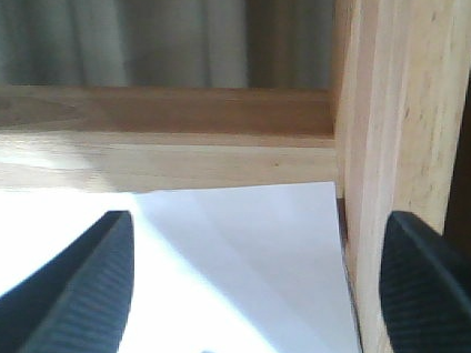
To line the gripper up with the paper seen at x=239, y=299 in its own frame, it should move 0.9 cm to the left and 10.3 cm down.
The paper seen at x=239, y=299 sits 15.0 cm from the gripper's fingertips.
